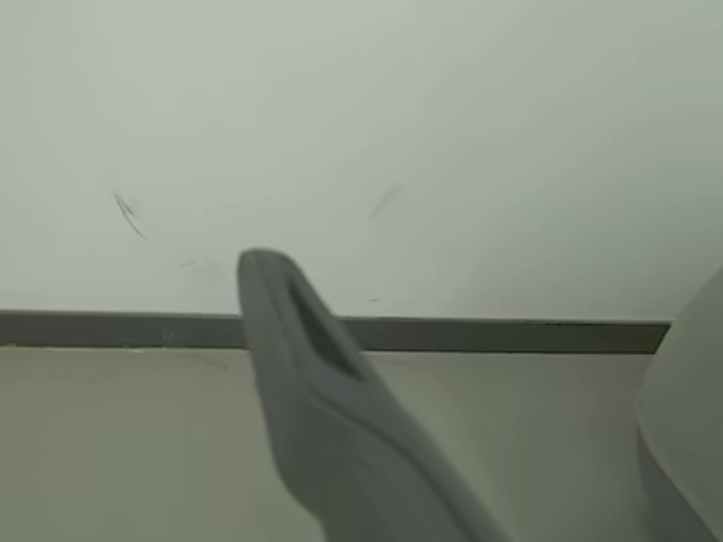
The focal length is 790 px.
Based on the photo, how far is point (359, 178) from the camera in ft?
2.822

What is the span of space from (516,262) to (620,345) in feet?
0.643

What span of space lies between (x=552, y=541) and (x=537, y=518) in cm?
2.8

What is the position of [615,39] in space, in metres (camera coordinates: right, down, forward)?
(0.235, -0.225, 0.849)

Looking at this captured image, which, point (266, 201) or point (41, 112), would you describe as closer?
point (41, 112)

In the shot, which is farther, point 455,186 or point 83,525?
point 455,186

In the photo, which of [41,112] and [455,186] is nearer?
[41,112]

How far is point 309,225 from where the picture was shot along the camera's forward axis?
0.876m

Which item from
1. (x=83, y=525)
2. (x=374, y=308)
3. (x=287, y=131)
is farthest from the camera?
(x=374, y=308)

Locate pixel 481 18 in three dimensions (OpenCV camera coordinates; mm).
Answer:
(109, -239, 797)

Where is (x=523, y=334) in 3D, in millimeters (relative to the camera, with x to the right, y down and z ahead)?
(180, 72, 1040)

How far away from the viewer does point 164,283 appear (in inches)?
34.26

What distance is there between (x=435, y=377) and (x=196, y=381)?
27.6 cm

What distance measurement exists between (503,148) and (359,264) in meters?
0.191

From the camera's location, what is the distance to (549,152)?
0.903m

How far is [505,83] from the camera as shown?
84.3 cm

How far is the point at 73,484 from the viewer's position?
2.357 feet

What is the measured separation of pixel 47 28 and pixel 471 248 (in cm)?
52.2

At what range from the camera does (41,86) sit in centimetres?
70.4

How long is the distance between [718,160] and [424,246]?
0.312 m

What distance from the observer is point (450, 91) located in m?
0.832

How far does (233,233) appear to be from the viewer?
2.799 feet

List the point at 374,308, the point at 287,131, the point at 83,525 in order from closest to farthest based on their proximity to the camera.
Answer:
1. the point at 83,525
2. the point at 287,131
3. the point at 374,308
